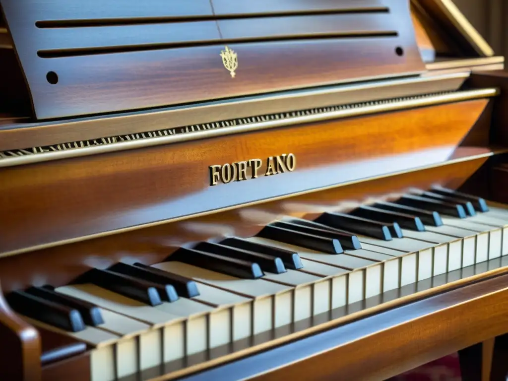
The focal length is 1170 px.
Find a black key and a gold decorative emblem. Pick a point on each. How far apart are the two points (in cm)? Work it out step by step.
Black key: pixel (218, 263), depth ≈ 106.4 cm
Gold decorative emblem: pixel (229, 60), depth ≈ 117.5 cm
Difference in the image plane ≈ 19.9 cm
Depth difference = 117.5 − 106.4 = 11.1 cm
Total distance = √(difference in the image plane² + depth difference²) = √(19.9² + 11.1²) = 22.8 cm
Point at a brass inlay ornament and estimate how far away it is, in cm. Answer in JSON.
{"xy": [252, 168], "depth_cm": 114.3}
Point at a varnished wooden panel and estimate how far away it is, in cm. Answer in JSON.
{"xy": [207, 73], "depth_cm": 115.2}
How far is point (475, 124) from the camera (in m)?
1.364
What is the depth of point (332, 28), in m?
1.282
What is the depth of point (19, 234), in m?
0.977
